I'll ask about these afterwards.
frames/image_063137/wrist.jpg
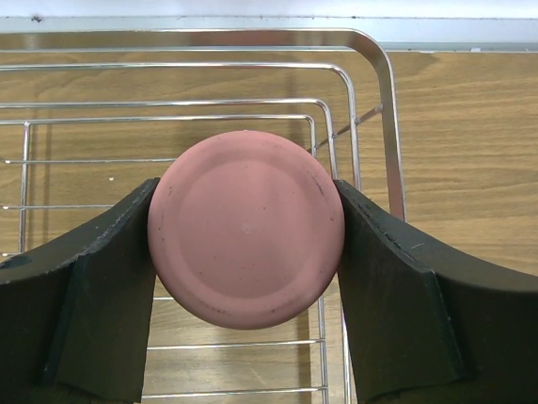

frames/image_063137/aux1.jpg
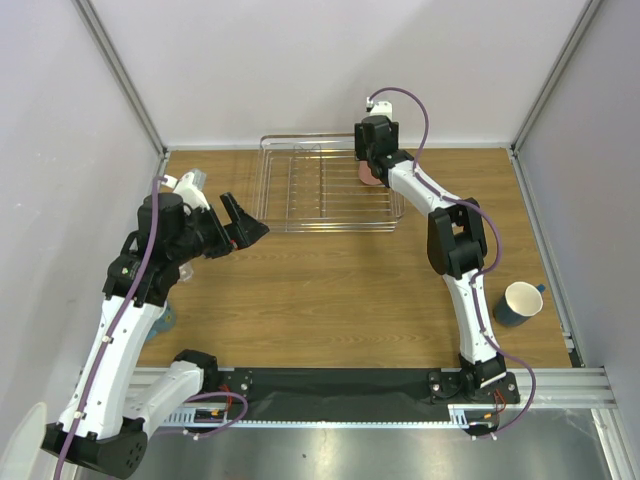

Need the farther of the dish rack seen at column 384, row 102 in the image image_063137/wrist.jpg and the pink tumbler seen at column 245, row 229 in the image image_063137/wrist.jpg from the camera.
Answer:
the dish rack
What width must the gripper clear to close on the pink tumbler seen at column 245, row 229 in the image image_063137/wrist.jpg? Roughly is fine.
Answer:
6 centimeters
